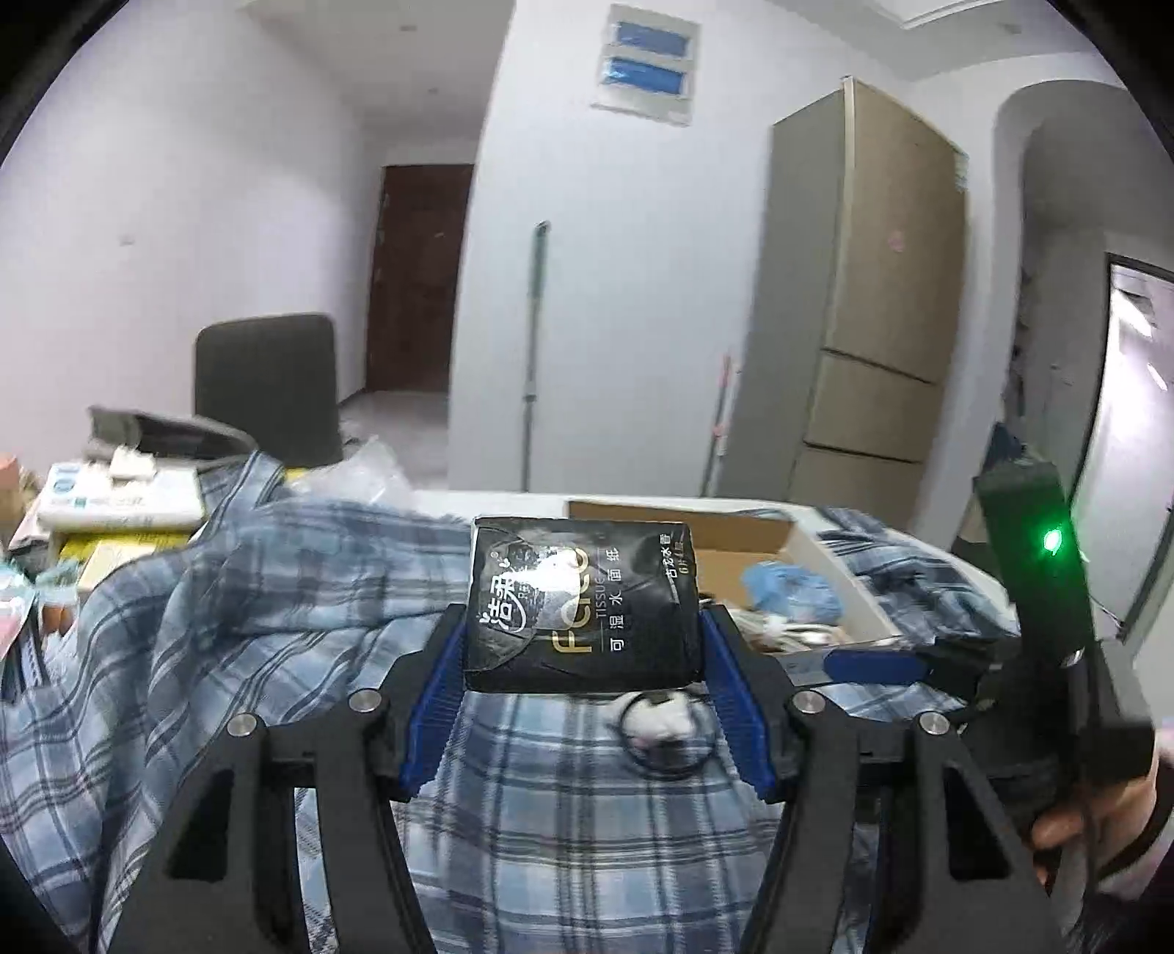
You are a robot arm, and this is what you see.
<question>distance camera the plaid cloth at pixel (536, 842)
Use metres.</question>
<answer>0.157 m</answer>
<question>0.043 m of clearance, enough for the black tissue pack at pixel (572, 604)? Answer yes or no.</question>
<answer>no</answer>
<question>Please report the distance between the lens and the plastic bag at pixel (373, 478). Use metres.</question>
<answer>0.367 m</answer>
